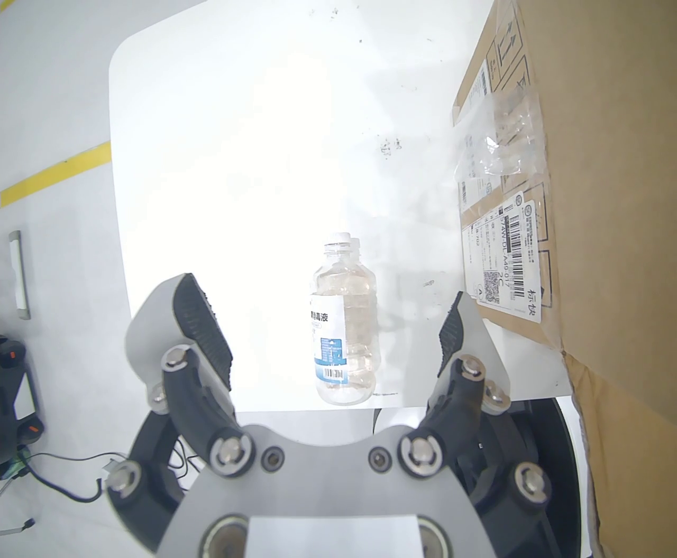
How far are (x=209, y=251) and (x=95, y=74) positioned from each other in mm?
1515

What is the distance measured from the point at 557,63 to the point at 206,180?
1.193ft

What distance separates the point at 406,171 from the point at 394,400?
0.277 meters

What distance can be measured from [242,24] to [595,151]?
43.6cm

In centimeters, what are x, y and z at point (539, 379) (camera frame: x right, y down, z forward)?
(24.1, 11.3, 27.6)

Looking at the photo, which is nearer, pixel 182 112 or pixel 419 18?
pixel 419 18

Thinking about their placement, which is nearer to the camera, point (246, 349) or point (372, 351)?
point (372, 351)

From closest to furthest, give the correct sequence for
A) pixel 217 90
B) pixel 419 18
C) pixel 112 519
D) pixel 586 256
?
pixel 586 256, pixel 419 18, pixel 217 90, pixel 112 519

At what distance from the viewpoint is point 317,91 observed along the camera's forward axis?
306 mm

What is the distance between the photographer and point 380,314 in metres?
0.308

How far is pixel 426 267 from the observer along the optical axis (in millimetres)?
295

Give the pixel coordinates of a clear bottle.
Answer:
(343, 337)

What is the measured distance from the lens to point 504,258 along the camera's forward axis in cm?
18.7

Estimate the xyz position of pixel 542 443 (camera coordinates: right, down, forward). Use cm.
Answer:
(51.4, 39.2, 56.7)

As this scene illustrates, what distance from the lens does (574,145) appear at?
10.3 cm

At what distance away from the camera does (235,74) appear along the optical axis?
12.73 inches

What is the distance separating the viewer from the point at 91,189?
1103 millimetres

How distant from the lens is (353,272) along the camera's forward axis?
274 millimetres
